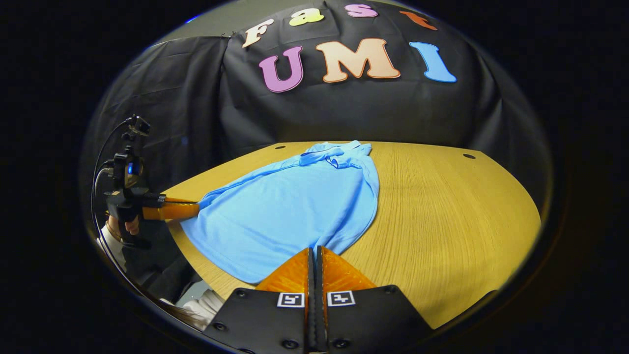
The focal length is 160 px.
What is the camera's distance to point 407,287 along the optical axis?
0.09m

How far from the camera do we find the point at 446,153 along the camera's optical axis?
1.380ft

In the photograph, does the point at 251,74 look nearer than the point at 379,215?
No

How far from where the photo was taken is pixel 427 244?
13.4 centimetres

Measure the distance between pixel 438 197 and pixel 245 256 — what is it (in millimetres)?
307

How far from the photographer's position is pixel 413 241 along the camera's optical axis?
145 mm

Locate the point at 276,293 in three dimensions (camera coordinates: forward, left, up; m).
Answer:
(0.063, 0.021, -0.069)

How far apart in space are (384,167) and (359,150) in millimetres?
148

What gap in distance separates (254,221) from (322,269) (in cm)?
15.5

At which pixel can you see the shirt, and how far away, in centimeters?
[295, 206], 25.2 centimeters

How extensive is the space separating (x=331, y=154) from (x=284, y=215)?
30.2cm

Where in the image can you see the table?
[442, 206]

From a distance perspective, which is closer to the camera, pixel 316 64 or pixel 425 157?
pixel 425 157

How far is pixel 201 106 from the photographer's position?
634 mm

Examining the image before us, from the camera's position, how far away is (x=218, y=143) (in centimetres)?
86.2

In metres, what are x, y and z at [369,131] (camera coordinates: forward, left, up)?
(0.656, -0.247, 0.260)

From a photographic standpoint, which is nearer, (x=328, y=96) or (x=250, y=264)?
(x=250, y=264)

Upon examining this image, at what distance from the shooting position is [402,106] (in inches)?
20.92

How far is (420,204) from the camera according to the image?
0.21 m
